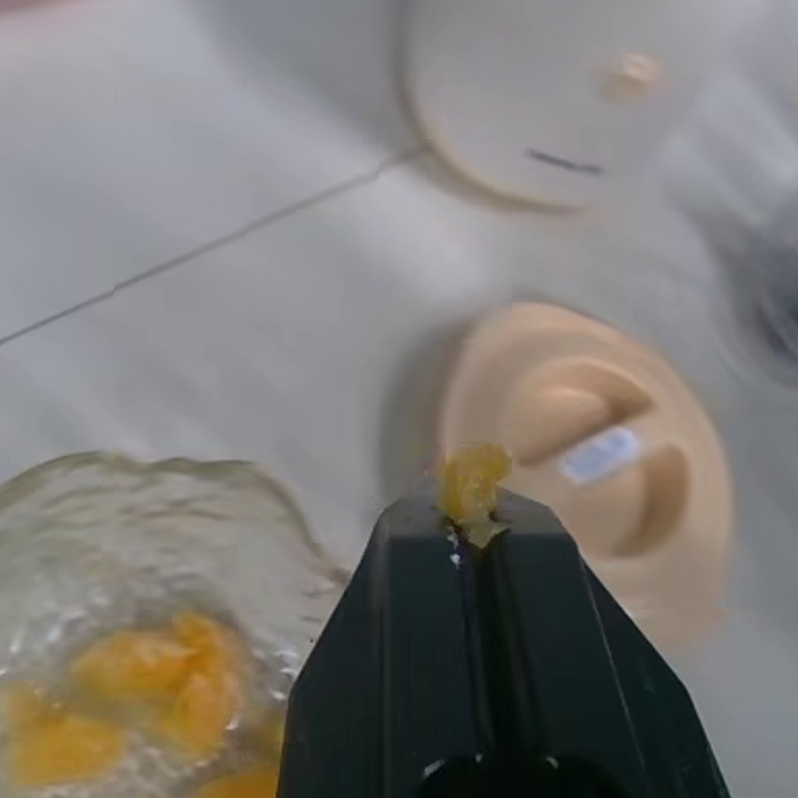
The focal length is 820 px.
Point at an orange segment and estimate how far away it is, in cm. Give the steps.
Pixel: (63, 749)
Opposite edges: (5, 758), (123, 739)
Span in the image = sqrt((123 - 5)^2 + (758 - 739)^2) = 120 px
Physical span ≈ 3.0 cm
Distance = focal length * physical span / span in the image = 820 * 3.0 / 120 = 20.5 cm
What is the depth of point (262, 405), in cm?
29.3
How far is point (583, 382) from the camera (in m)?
0.321
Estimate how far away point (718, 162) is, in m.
0.439
